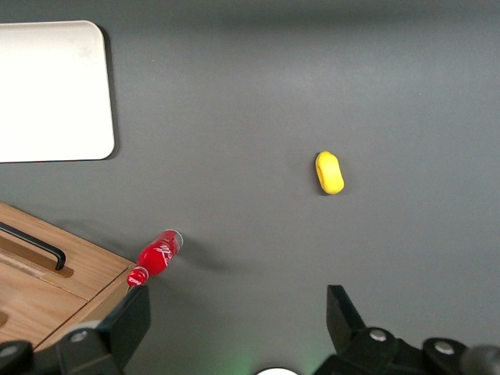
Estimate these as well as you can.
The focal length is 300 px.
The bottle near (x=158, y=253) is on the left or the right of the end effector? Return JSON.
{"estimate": "left"}
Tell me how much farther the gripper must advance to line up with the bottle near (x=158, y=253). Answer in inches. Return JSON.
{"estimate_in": 14.6}
